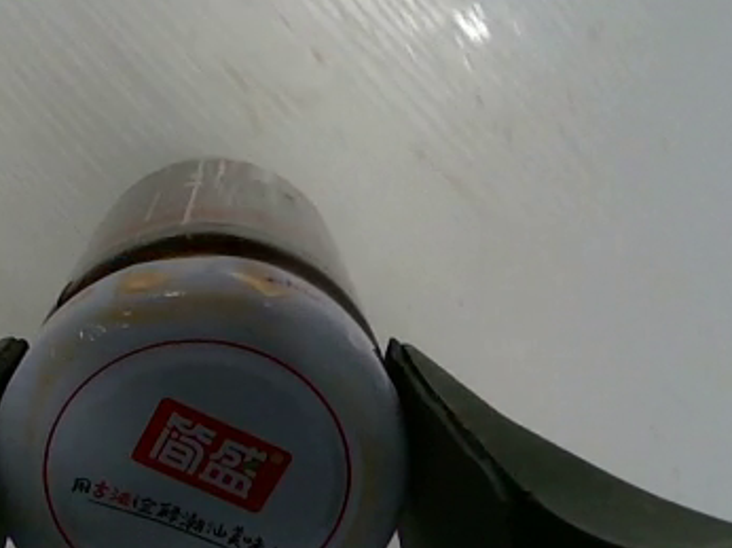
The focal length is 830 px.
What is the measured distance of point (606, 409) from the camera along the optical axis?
28.5 centimetres

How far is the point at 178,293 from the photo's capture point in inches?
4.38

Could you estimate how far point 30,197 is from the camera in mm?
249

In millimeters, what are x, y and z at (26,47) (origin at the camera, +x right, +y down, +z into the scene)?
(-102, -69, 238)

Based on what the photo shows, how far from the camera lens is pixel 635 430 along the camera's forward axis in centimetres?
28.8

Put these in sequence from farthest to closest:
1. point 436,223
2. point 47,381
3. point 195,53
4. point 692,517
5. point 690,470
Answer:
point 690,470, point 436,223, point 195,53, point 47,381, point 692,517

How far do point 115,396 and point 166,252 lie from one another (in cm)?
2.4

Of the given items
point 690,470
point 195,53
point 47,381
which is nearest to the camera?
point 47,381

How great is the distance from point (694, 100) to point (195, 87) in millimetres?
150

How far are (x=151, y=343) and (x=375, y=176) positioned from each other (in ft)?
0.513

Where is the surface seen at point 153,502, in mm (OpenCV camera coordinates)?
(-31, 33, 116)

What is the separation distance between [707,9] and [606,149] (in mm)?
48

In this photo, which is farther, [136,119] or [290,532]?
[136,119]

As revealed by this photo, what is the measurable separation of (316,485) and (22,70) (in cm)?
18.0

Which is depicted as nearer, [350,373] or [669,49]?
[350,373]

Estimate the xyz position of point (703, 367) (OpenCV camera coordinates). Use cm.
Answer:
(10.7, 3.0, 28.5)

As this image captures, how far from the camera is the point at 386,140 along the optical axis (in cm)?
25.6

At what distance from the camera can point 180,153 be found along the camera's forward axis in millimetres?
251

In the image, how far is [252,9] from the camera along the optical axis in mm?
243

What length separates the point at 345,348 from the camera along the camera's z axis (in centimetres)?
11.7

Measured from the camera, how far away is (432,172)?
0.260 m

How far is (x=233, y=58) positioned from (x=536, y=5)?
0.090 m

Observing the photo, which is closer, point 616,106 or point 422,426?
point 422,426
